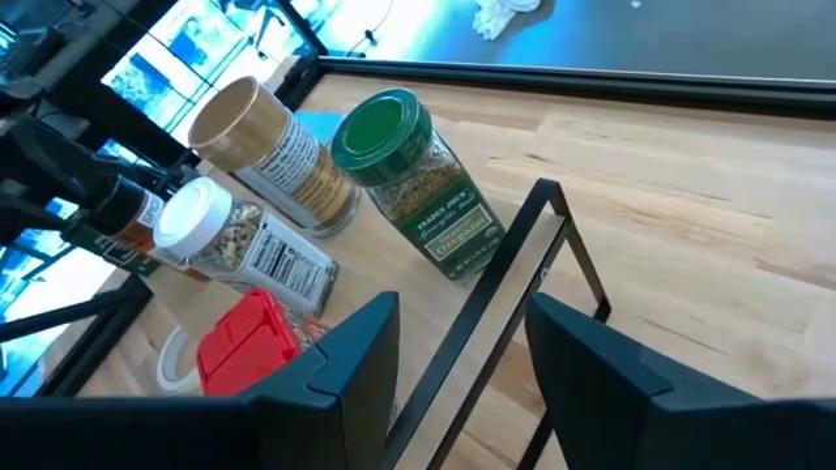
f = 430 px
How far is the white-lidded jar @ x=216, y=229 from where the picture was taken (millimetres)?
220 millimetres
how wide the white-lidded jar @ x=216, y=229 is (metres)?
0.048 metres
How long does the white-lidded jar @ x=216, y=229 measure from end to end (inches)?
4.3 inches
